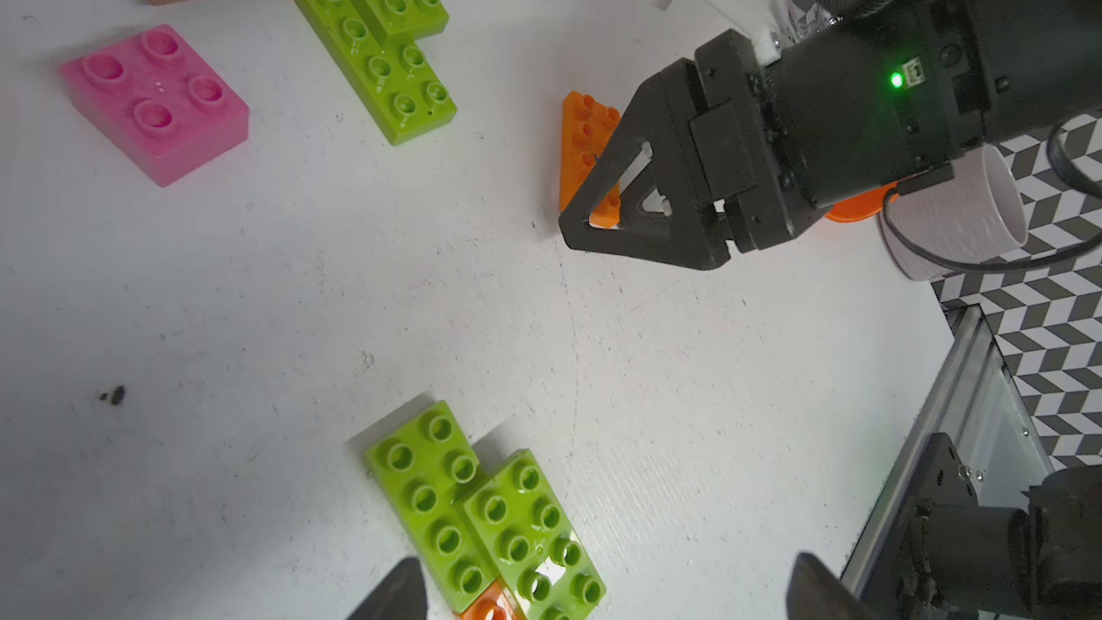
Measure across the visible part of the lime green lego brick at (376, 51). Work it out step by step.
Actual size ≈ 2.6 cm
Edges: (344, 74), (396, 38)
Size in the image = √((396 − 344)² + (74 − 38)²) = 63 px
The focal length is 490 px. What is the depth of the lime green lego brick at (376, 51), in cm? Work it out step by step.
Depth = focal length × actual size ÷ size in the image = 490 × 2.6 ÷ 63 = 20.2 cm
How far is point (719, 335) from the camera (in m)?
0.299
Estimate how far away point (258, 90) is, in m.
0.183
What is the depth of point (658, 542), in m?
0.240
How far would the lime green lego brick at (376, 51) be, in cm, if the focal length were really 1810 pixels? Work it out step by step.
Depth = focal length × actual size ÷ size in the image = 1810 × 2.6 ÷ 63 = 74.7 cm
